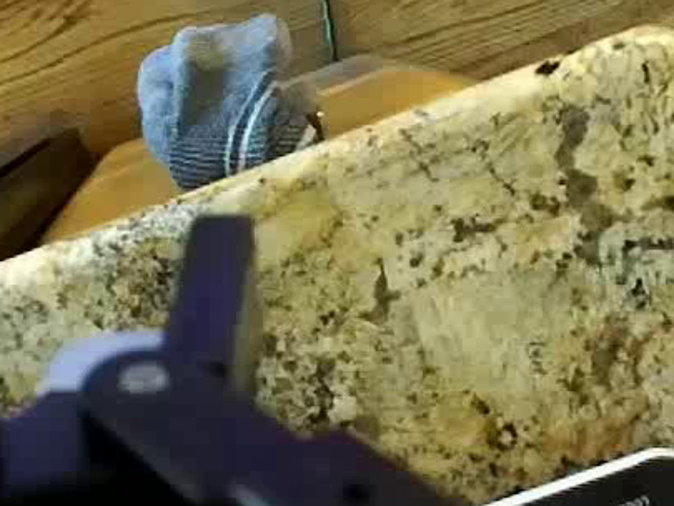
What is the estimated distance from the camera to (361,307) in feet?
2.032

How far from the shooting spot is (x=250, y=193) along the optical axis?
60.2 centimetres

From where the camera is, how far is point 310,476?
9.6 cm

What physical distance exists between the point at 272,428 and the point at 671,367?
1.869ft

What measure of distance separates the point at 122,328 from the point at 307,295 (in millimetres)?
93

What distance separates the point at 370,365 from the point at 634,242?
15.0 centimetres

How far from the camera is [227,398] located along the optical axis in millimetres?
117

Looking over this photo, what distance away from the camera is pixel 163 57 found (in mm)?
973

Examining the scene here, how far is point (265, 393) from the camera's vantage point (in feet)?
2.046

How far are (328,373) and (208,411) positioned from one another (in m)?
0.513

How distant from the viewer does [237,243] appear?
0.488 feet

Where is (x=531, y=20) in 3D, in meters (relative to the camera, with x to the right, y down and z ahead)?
(0.250, -0.299, 1.546)

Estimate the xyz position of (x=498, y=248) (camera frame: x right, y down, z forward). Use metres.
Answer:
(0.082, -0.002, 0.621)

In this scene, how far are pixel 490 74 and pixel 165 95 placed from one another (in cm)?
70.8

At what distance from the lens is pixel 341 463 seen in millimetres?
98

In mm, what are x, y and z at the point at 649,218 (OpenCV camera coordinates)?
(162, -18, 627)

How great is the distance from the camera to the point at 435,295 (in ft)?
2.041

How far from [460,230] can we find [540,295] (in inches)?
2.17
